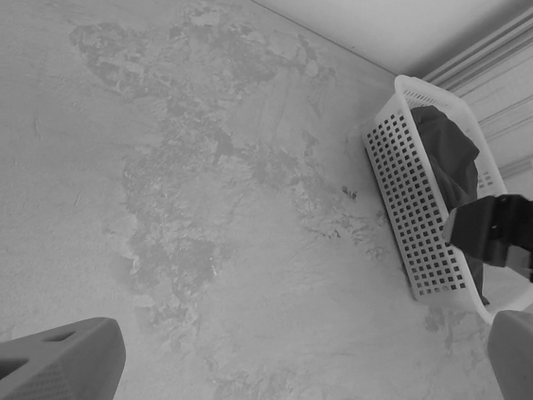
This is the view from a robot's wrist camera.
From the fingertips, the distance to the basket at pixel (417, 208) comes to 17.1 in.
